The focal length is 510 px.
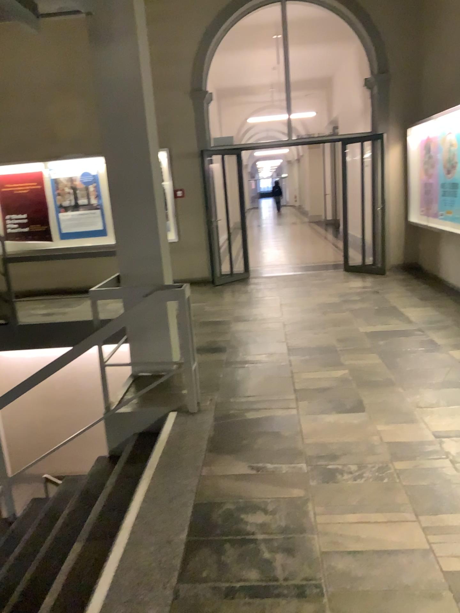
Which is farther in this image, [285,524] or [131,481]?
[131,481]

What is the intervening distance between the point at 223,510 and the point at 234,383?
1645 mm

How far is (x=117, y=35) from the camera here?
150 inches

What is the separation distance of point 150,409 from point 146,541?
152 cm

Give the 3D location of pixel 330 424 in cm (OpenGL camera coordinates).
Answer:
(65, -79, -325)

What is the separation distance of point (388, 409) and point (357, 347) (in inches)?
51.4

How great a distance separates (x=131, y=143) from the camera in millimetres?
4004

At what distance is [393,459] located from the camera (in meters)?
2.77

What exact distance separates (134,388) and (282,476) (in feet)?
5.61

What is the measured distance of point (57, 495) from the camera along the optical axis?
3541 mm

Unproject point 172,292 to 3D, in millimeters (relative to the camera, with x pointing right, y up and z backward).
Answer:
(-406, 55, -3674)

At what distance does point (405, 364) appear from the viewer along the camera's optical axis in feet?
13.7

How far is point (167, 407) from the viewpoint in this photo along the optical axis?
3736 mm

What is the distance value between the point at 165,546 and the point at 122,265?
8.12ft

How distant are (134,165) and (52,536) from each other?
268cm

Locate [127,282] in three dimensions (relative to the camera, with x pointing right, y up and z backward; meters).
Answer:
(-0.84, 0.14, -4.22)

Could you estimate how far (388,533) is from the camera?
2.20 metres

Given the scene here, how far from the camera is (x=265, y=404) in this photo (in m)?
3.62

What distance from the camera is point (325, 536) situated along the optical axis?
2211mm
